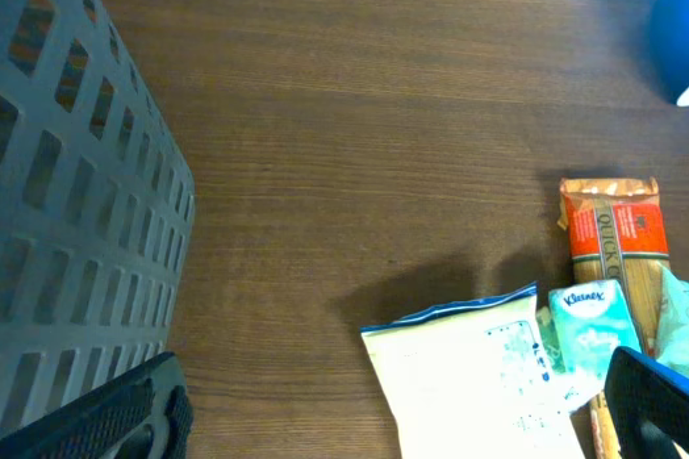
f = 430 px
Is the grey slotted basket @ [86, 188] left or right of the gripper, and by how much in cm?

Probably 13.8 centimetres left.

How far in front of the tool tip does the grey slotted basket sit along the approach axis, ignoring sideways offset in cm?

I'd say 10.3 centimetres.

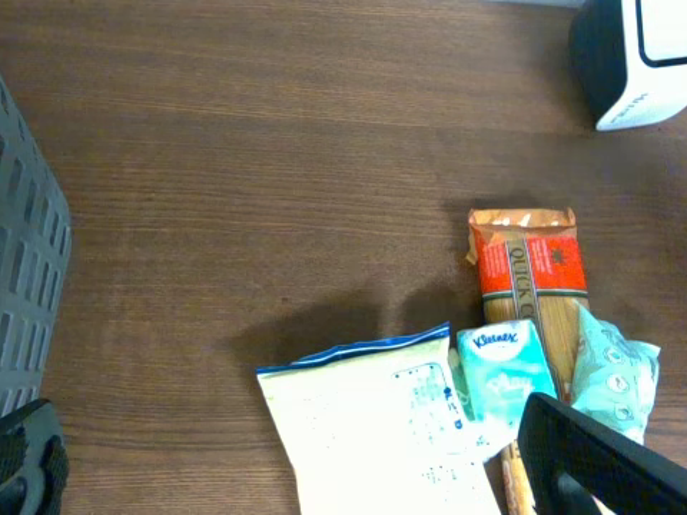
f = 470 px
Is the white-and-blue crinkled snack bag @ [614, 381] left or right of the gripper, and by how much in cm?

Probably 21.7 centimetres right.

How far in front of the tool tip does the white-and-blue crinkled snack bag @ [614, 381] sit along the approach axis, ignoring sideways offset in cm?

I'd say 17.2 centimetres.

